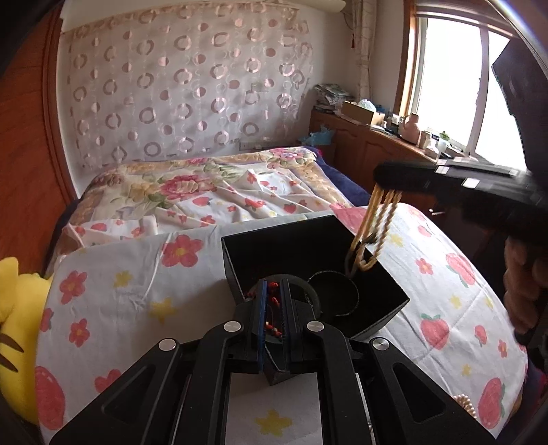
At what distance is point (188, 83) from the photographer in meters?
1.326

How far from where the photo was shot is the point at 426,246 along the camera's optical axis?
296mm

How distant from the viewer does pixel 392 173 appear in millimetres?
116

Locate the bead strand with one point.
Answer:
[372,226]

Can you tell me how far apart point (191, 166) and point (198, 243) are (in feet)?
3.208

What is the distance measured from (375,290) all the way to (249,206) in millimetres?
652

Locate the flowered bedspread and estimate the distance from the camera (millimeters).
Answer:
(137, 274), 209 millimeters

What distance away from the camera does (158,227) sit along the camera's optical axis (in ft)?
2.203

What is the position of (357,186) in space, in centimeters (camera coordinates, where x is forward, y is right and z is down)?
(104.2, 44.4, -24.5)

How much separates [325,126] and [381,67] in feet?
2.925

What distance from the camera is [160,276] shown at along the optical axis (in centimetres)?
21.2

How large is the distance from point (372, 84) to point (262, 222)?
214.7 cm

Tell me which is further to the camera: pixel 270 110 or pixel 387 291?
pixel 270 110

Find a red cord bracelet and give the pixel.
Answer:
(272, 301)

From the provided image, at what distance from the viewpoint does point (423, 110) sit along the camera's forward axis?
4.239ft

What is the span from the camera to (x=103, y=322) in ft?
0.502

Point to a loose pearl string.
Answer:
(466, 404)

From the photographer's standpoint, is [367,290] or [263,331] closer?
[263,331]

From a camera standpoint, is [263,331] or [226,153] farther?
[226,153]

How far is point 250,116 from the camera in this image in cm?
174.7

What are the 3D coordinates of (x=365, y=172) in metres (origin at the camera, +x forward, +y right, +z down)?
(1.537, 0.742, -0.487)

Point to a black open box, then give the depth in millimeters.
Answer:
(301, 246), 226 millimeters

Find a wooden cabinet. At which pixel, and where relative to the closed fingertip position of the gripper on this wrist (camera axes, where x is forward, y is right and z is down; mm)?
(370, 154), offset (1315, 755, -647)
